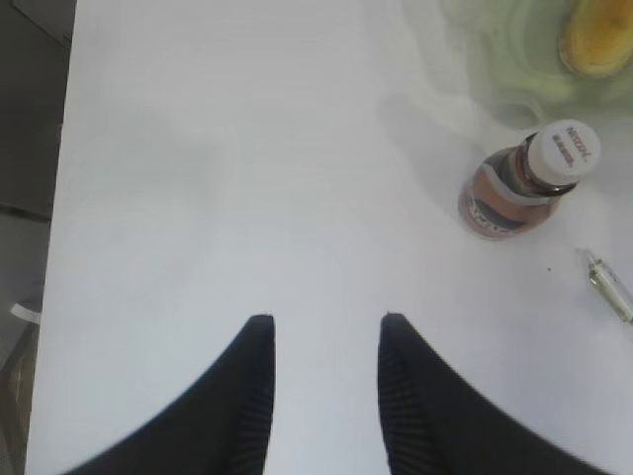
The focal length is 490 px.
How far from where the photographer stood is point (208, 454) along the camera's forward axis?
0.065 m

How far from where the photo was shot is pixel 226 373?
89 mm

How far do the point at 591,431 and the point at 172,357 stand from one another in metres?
0.345

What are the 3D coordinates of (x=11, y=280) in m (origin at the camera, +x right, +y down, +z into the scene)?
(-0.663, 0.128, 1.064)

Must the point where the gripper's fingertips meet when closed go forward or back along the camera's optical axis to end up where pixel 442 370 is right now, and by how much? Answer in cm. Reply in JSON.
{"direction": "back", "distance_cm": 3.0}

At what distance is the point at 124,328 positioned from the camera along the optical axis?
0.438 m

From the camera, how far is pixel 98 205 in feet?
1.503

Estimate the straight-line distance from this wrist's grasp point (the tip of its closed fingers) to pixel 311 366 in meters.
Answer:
0.306

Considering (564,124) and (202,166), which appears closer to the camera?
(564,124)

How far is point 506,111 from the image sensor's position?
0.425m

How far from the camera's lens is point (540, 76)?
1.387ft

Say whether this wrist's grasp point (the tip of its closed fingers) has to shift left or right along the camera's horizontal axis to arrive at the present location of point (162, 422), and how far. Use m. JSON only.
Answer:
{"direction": "left", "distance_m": 0.026}

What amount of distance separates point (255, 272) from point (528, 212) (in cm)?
22.9

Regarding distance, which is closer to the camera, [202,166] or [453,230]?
[453,230]

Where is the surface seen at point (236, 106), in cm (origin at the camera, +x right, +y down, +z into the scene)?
(-7.5, -10.8, 45.7)

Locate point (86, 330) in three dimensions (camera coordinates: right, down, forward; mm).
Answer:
(-208, 98, 441)

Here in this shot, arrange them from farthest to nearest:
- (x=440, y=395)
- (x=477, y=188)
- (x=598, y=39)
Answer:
(x=598, y=39) → (x=477, y=188) → (x=440, y=395)

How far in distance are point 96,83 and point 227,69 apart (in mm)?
131

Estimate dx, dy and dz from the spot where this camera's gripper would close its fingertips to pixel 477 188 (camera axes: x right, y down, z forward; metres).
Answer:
(0.109, -0.055, 0.219)

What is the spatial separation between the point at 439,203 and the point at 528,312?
11.3cm

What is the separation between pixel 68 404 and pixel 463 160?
40.7 centimetres

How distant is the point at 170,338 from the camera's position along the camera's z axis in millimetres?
431

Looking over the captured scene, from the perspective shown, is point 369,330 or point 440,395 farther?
point 369,330

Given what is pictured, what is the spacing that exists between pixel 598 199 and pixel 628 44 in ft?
0.396

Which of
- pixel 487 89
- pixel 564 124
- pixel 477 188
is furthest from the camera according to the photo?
pixel 487 89

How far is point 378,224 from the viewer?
1.390ft

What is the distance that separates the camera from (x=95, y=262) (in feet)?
1.477
